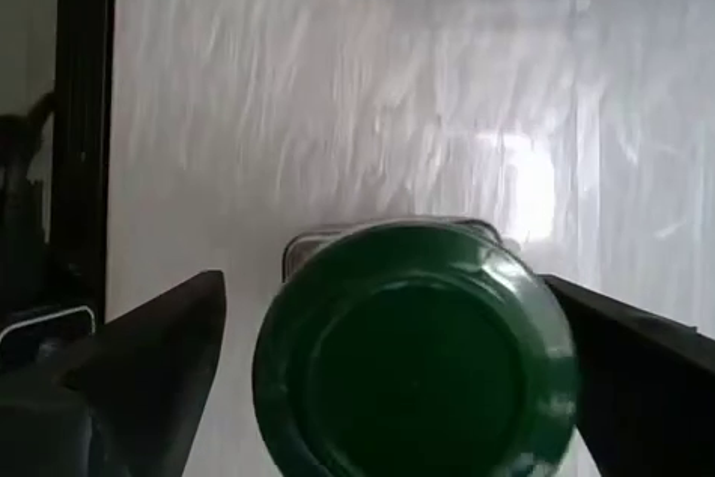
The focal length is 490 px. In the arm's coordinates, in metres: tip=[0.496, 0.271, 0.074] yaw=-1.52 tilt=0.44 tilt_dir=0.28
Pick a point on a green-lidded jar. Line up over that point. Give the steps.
Green-lidded jar: at (416, 381)
Where the gripper would land: (382, 290)
Error right in the picture ≈ 0.005 m
Error up in the picture ≈ -0.007 m
Picture right, in the arm's axes = (cos(yaw), sin(yaw)) = (cos(-1.52), sin(-1.52)) = (0.051, -0.999)
Picture up, in the arm's axes = (-sin(yaw), cos(yaw)) = (0.999, 0.051)
Move = error right · picture right + error up · picture up = 0.005 · (0.051, -0.999) + (-0.007) · (0.999, 0.051) = (-0.007, -0.005) m
Target = tip + move = (0.496, 0.271) + (-0.007, -0.005) = (0.489, 0.266) m
Distance to move = √((-0.007)² + (-0.005)²) = 0.009 m
Lined up before moving (within 0.02 m)? 0.009 < 0.02, so yes
